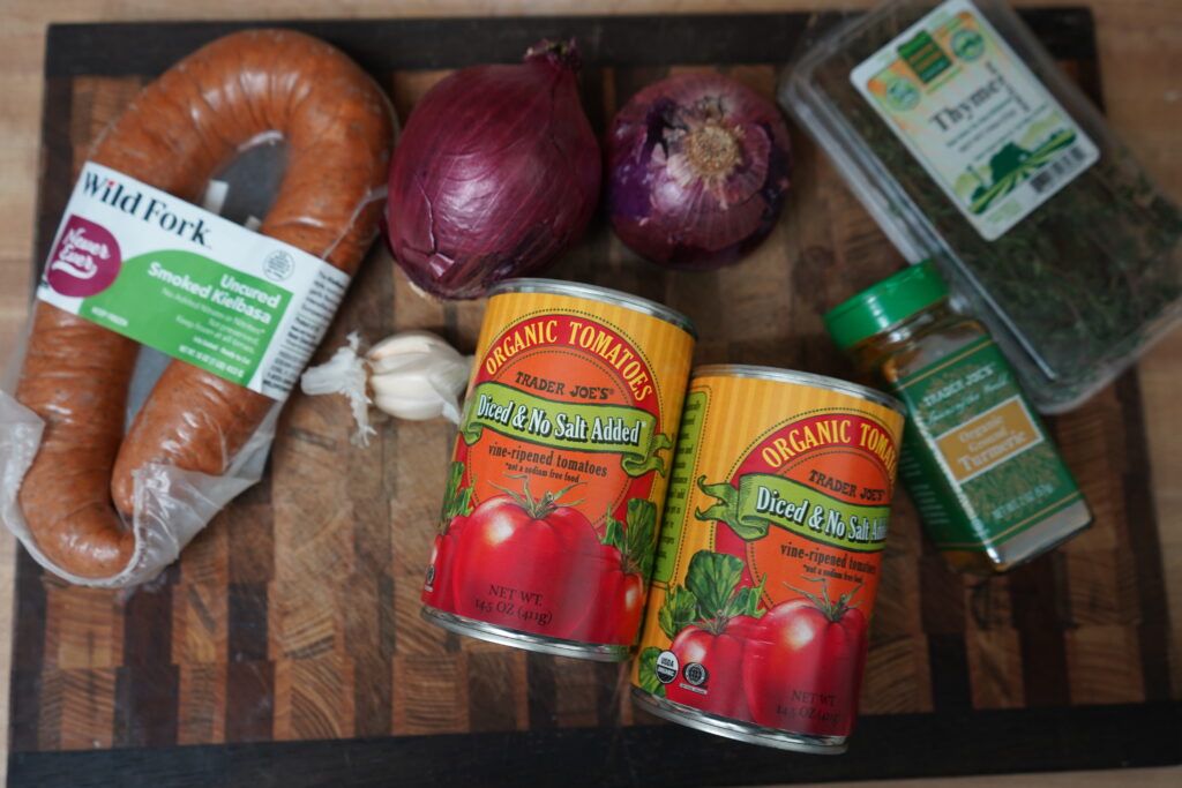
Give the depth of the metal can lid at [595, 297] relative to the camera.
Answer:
The metal can lid at [595, 297] sits about 12.5 inches away.
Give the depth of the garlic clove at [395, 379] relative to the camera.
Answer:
The garlic clove at [395, 379] sits about 15.0 inches away.
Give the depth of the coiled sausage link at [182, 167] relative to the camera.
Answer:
The coiled sausage link at [182, 167] sits about 14.9 inches away.
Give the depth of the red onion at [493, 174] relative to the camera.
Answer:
The red onion at [493, 174] sits about 13.6 inches away.
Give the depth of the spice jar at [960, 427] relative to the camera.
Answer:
The spice jar at [960, 427] sits about 14.3 inches away.
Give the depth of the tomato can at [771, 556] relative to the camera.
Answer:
The tomato can at [771, 556] sits about 12.6 inches away.
